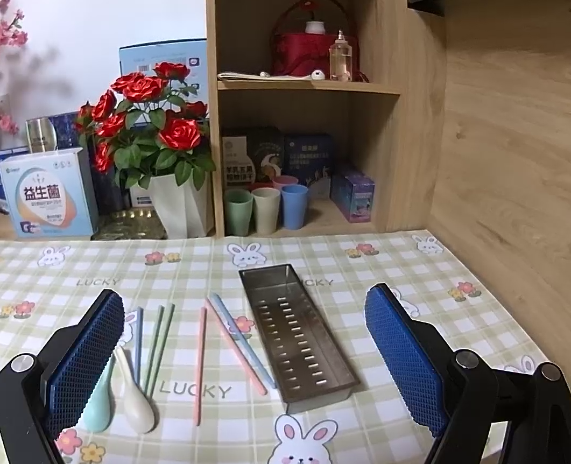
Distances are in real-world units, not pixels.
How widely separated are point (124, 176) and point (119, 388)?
46.8 centimetres

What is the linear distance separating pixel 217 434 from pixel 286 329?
0.21 meters

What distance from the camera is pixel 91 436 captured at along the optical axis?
0.963 feet

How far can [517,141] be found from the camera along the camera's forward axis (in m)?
0.49

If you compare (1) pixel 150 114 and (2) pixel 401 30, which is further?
(2) pixel 401 30

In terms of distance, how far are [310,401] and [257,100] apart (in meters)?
0.85

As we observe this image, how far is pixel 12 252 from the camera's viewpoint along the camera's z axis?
0.63m

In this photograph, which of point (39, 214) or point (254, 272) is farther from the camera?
point (39, 214)

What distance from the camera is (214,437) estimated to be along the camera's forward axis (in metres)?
0.33

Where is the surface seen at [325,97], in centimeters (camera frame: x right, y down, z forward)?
(13.4, -41.8, 98.6)

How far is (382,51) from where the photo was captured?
2.364 ft

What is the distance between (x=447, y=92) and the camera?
2.243ft

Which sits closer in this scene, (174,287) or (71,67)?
(174,287)

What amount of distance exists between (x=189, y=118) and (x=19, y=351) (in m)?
0.60

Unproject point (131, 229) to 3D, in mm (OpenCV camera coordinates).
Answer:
(-420, -2, 845)

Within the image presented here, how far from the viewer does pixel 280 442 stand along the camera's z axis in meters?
0.33

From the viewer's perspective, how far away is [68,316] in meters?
0.48

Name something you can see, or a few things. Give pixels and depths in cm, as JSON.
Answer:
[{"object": "teal spoon", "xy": [99, 403], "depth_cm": 32.9}, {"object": "empty perforated steel tray", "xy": [296, 336], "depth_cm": 49.4}]
